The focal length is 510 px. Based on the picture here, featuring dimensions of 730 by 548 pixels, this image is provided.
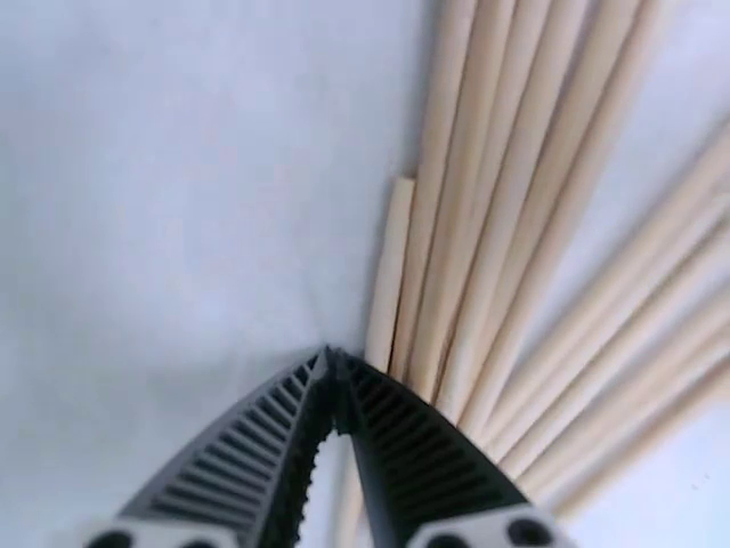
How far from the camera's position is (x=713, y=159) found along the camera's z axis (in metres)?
0.105

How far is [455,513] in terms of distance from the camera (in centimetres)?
8.4

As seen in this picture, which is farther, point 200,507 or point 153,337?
point 153,337

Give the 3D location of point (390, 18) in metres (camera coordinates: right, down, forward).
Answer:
(0.004, -0.047, 0.094)

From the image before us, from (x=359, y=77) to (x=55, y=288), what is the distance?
8.2 cm

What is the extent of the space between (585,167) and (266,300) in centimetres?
7.4

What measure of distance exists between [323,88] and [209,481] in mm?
74

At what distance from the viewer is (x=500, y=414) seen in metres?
0.132

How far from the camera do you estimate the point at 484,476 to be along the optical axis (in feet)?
0.294

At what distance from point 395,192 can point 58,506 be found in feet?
0.430

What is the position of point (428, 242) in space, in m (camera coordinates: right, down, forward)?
(0.013, -0.007, 0.110)

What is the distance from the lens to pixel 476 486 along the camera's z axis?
0.088 m

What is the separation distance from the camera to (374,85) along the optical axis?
0.324ft

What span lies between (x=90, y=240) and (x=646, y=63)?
4.59 inches

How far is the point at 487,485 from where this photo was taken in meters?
0.088

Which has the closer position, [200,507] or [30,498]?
[200,507]

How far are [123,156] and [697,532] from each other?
19.0 cm

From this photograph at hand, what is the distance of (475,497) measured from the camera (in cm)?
8.6

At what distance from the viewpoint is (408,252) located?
0.113 metres

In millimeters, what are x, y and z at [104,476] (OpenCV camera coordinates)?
(-72, 55, 142)
